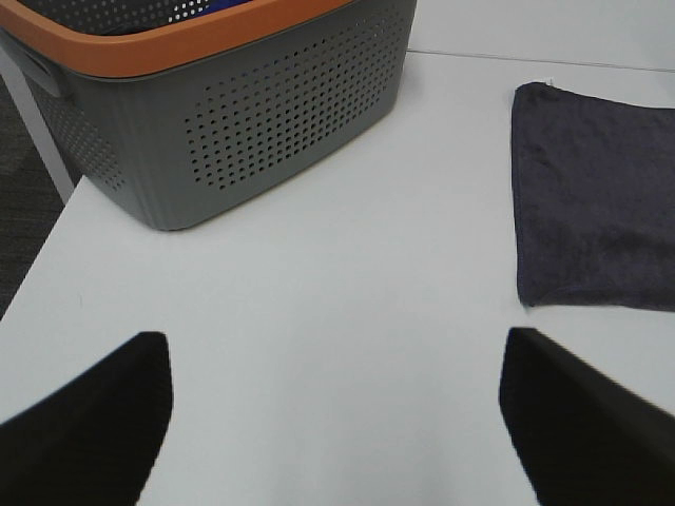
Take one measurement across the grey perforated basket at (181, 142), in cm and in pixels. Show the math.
Physical span: about 34.4 cm
Edges: (68, 158), (398, 85)
Span in the image = sqrt((398 - 68)^2 + (158 - 85)^2) = 338 px
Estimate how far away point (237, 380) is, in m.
0.383
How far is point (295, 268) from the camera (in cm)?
45.5
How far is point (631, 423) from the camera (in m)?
0.079
